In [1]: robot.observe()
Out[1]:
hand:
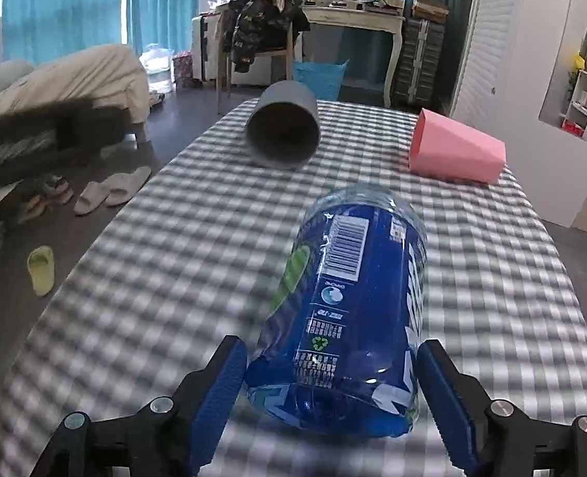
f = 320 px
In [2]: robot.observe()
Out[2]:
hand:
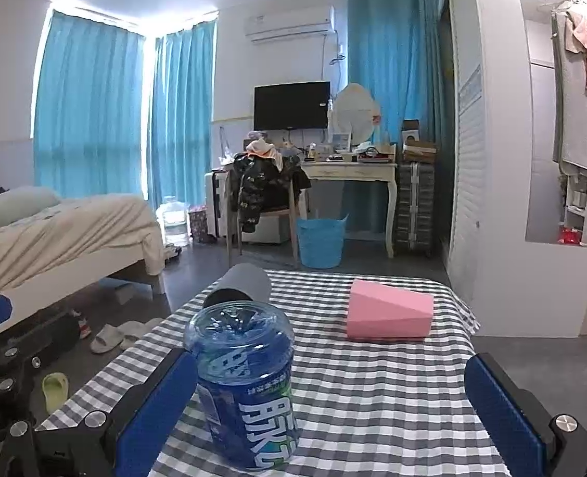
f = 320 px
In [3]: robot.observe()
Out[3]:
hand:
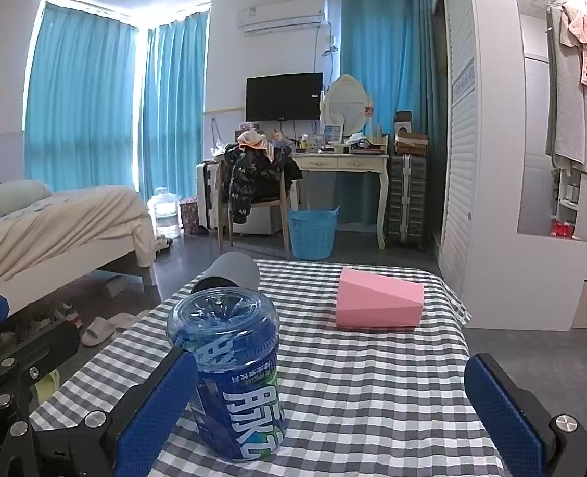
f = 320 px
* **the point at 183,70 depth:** 3.17 m.
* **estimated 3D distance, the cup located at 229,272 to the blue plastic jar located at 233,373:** 0.21 m.
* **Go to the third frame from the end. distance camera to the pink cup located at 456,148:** 0.28 m.
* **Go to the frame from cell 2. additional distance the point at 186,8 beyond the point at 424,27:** 0.61 m.
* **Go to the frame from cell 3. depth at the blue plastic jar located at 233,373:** 0.17 m.
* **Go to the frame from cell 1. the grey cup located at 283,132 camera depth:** 0.35 m.
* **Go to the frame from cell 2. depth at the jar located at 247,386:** 0.17 m.
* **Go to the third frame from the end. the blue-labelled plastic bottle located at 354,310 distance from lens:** 0.11 m.
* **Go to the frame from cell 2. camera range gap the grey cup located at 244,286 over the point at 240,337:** 0.19 m.
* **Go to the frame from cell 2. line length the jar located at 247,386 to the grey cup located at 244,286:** 0.21 m.
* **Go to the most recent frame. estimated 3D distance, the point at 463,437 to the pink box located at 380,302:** 0.18 m.
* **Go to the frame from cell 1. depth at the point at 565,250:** 1.01 m.
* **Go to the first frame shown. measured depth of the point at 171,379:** 0.15 m.
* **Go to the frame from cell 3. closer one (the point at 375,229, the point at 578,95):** The point at 578,95.
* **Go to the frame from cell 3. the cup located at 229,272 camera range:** 0.37 m.
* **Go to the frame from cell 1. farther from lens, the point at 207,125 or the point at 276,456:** The point at 207,125.
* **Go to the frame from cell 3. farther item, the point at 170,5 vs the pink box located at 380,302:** The point at 170,5.
